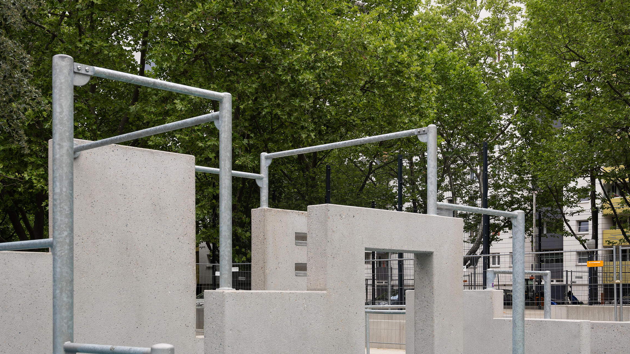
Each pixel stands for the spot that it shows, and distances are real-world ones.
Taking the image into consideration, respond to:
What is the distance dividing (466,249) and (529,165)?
458 cm

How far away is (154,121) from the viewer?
16599mm

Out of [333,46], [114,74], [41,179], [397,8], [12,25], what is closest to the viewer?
[114,74]

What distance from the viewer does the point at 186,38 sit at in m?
16.9

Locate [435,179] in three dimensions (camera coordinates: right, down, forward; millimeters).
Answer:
(1149, 21, 6058)

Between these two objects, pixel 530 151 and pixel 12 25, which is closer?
pixel 12 25

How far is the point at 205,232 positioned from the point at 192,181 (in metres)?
11.8

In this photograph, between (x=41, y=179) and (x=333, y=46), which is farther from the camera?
(x=333, y=46)

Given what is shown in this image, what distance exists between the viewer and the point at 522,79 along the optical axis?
1141 inches

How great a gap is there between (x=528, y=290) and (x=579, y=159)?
8236mm

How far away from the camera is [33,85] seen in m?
14.9

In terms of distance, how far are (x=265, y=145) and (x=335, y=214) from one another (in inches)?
548

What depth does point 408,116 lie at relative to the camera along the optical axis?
1917 centimetres

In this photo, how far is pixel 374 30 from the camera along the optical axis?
65.4 ft

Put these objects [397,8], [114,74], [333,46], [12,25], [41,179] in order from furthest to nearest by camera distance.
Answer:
[397,8], [333,46], [41,179], [12,25], [114,74]

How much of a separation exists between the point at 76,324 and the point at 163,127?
1893 mm

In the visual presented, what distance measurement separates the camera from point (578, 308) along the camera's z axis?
12.3 metres

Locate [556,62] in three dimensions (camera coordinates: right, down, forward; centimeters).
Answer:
(873, -415, 2289)

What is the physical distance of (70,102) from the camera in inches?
123

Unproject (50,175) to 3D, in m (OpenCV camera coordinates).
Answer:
(-1.89, -0.01, 4.52)

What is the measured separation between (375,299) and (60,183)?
11.5 m

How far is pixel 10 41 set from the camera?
1224cm

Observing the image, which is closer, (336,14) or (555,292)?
(555,292)
